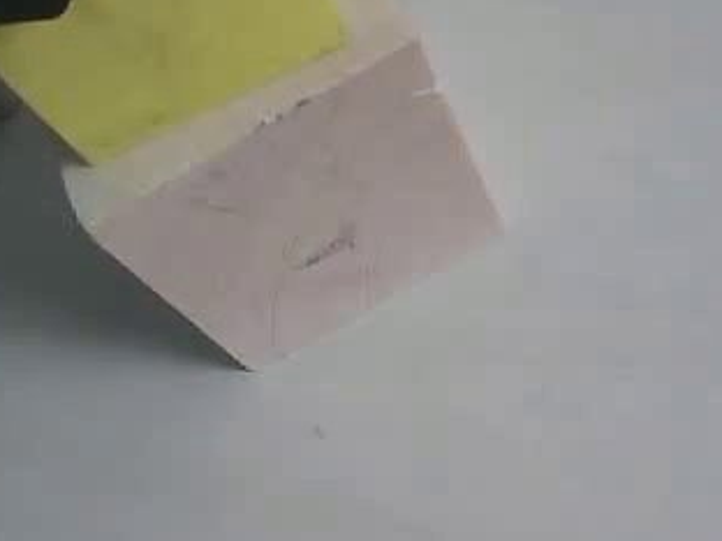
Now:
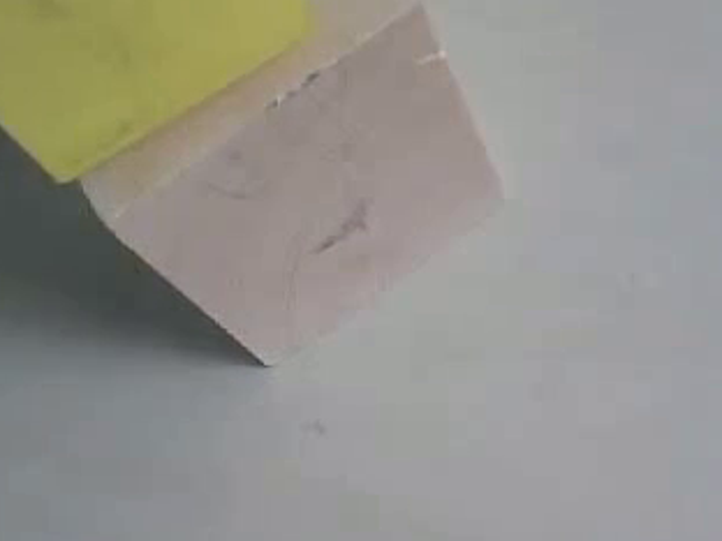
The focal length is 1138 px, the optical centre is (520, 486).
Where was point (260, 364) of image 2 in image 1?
[245, 369]
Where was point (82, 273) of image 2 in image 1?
[76, 280]
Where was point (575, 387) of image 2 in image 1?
[556, 401]
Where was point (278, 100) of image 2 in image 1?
[266, 121]
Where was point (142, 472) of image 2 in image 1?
[131, 478]
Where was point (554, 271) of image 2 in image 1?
[538, 287]
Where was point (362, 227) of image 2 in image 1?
[349, 242]
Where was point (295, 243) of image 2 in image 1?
[283, 258]
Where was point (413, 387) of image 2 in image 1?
[398, 398]
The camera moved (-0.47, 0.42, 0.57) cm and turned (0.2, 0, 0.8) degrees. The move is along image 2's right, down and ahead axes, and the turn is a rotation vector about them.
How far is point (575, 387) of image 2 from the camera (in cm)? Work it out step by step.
In image 1: (556, 401)
Lens distortion: small
Corrected for the turn = (556, 401) rotated by (-0.2, 0, -0.8) degrees = (555, 404)
Parallax in x = 555 - 575 = -20 px
Pixels from centre = 555 - 520 = 35 px
Depth = (focal length * move right - pixels from centre * move ahead) / parallax = (1138 * (-0.47) - 35 * 0.57) / (-20) = (-534.86 - 19.95) / (-20) = -554.81 / (-20) = 27.7 cm
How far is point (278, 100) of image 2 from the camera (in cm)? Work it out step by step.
In image 1: (266, 121)
Lens distortion: small
Corrected for the turn = (266, 121) rotated by (-0.2, 0, -0.8) degrees = (261, 129)
Parallax in y = 129 - 100 = 29 px
Pixels from centre = 129 - 486 = -357 px
Depth = (focal length * move down - pixels from centre * move ahead) / parallax = (1138 * 0.42 - (-357) * 0.57) / 29 = (477.96 - (-203.49)) / 29 = 681.45 / 29 = 23.5 cm
